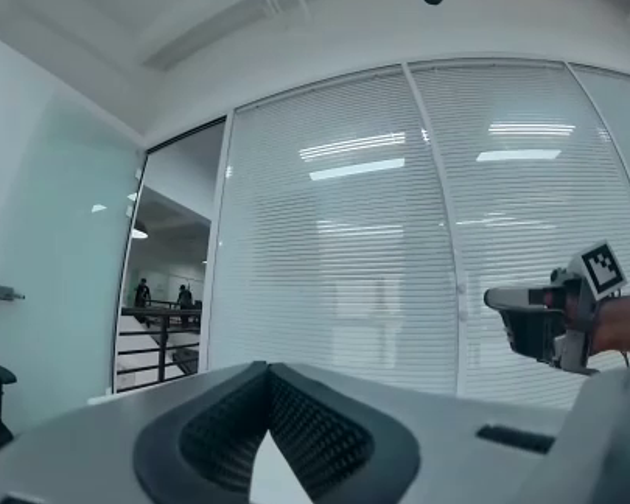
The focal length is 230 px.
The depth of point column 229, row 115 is 139 centimeters.
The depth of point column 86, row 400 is 96 centimeters.
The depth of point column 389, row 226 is 100 centimeters.
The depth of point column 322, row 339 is 95 centimeters.
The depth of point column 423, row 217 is 97 centimeters.
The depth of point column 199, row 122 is 146 centimeters.
